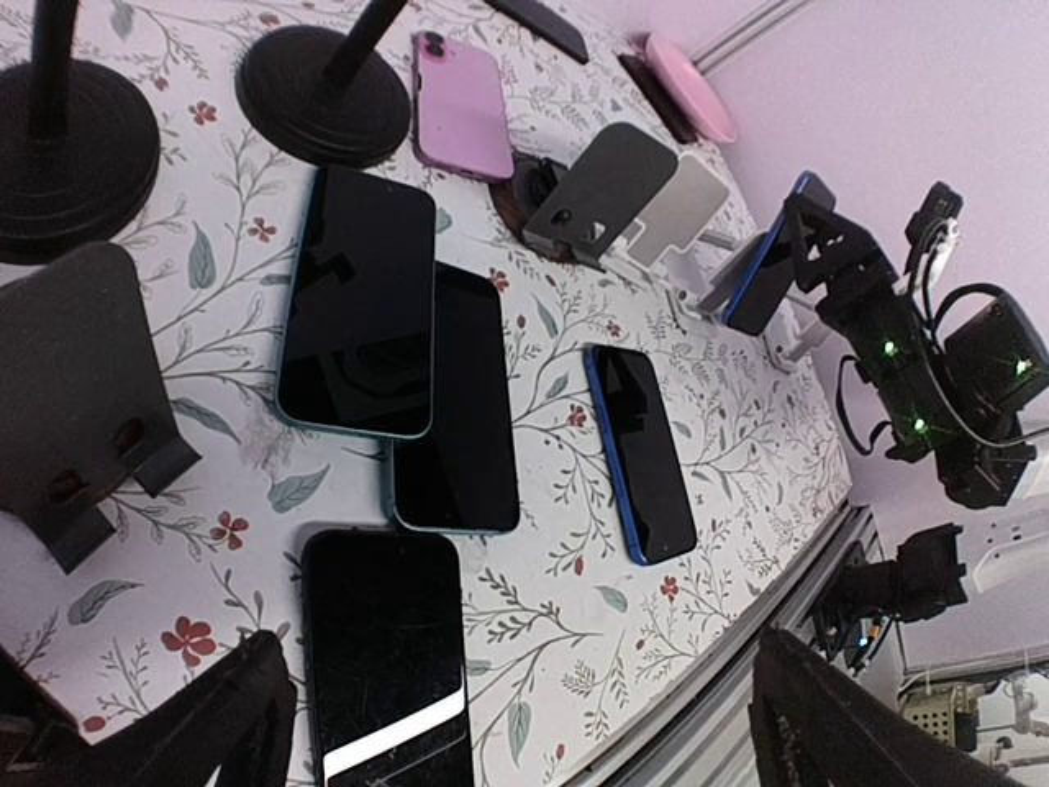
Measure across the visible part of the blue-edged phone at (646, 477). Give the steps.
True size: about 14.5 cm
Edges: (615, 348), (666, 559)
Size in pixels = sqrt((666 - 615)^2 + (559 - 348)^2) = 217 px
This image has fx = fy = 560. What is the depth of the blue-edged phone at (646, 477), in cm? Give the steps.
Depth = focal length * true size / size in pixels = 560 * 14.5 / 217 = 37.4 cm
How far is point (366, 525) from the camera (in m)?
0.23
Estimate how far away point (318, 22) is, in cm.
31.1
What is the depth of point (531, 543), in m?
0.28
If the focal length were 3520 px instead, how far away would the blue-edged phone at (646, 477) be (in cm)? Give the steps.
Depth = focal length * true size / size in pixels = 3520 * 14.5 / 217 = 235.2 cm
